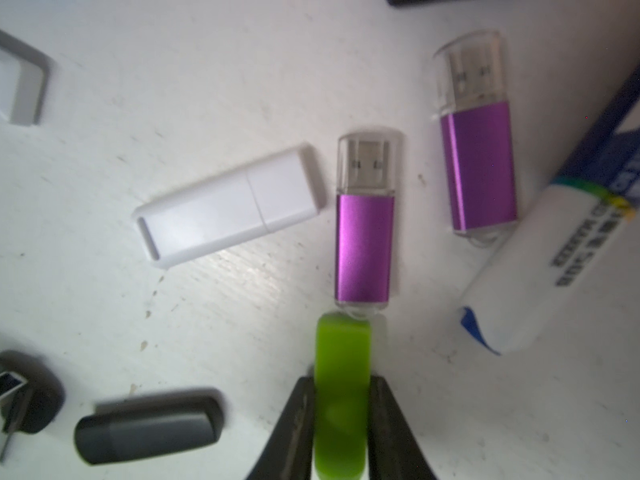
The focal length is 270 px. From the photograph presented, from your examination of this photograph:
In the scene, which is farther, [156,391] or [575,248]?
[156,391]

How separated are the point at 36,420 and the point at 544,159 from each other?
19.5cm

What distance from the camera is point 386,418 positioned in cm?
7.2

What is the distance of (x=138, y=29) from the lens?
83mm

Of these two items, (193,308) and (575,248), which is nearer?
(575,248)

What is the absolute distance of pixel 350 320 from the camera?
0.086m

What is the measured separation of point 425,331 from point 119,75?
0.126 m

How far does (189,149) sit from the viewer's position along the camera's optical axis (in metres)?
0.087

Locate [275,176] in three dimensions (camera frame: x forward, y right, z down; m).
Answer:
(0.077, -0.012, -0.017)

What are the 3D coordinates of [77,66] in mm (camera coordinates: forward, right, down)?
(86, -74, -50)

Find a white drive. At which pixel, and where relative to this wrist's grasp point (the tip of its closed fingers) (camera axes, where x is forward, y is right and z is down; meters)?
[228, 212], offset (-0.015, -0.032, -0.058)

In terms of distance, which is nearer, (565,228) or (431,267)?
(565,228)

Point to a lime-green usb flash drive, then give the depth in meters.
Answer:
(342,353), 0.084 meters

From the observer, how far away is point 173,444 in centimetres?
10.0

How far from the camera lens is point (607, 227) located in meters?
0.062

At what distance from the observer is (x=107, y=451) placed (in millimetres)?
102

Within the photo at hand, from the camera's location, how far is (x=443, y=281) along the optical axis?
89 millimetres

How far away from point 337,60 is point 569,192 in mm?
71
